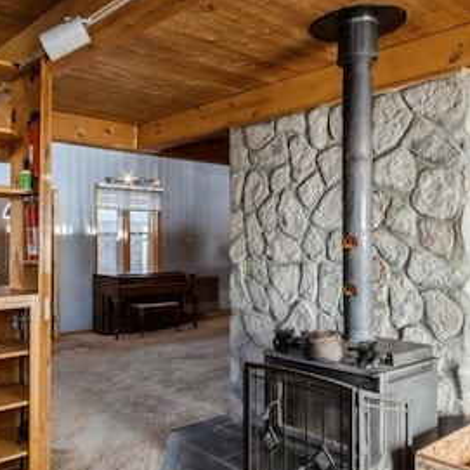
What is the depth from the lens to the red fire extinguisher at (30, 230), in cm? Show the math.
Edges: (31, 197), (31, 263)
True size across the view ≈ 32.5 cm
Size in pixels = 263 − 197 = 66 px
Focal length ≈ 540 px
Depth = focal length × true size / size in pixels = 540 × 32.5 / 66 = 265.9 cm
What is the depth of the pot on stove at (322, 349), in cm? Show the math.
Edges: (305, 347), (345, 347)
True size across the view ≈ 17.1 cm
Size in pixels = 345 − 305 = 40 px
Depth = focal length × true size / size in pixels = 540 × 17.1 / 40 = 230.8 cm
